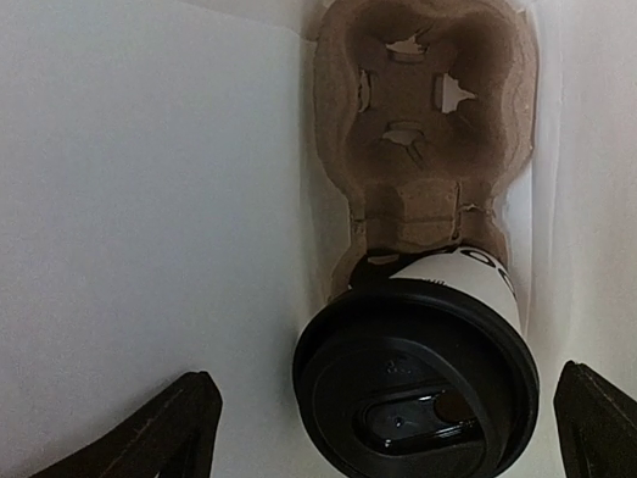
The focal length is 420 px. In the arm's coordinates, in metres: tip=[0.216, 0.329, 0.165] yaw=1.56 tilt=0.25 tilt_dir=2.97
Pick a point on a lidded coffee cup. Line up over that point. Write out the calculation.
Lidded coffee cup: pixel (417, 365)
Where the gripper would land: (382, 363)
Error right in the image: about 0.009 m
Error up in the image: about 0.000 m
Image right, in the arm's axes = (cos(yaw), sin(yaw)) = (cos(1.56), sin(1.56)) = (0.011, 1.000)
Image up, in the arm's axes = (-sin(yaw), cos(yaw)) = (-1.000, 0.011)
Move = error right * image right + error up * image up = 0.009 * (0.011, 1.000) + 0.000 * (-1.000, 0.011) = (0.000, 0.009) m
Target = tip + move = (0.216, 0.329) + (0.000, 0.009) = (0.216, 0.338) m
Distance to move = sqrt(0.000^2 + 0.009^2) = 0.009 m
Lined up already (within 0.02 m)? 0.009 < 0.02, so yes
